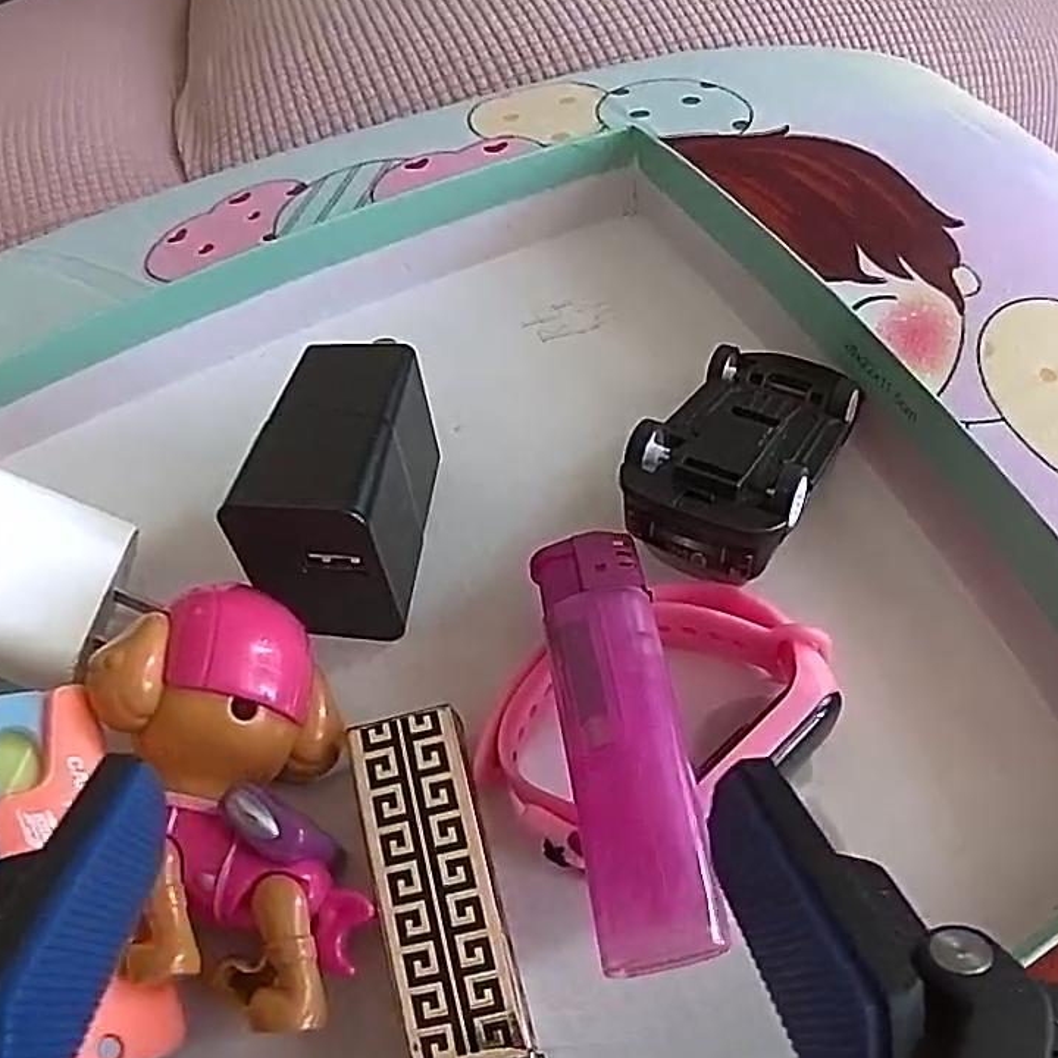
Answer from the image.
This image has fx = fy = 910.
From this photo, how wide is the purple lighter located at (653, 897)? roughly 1.9 cm
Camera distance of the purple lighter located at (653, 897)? 12.3 cm.
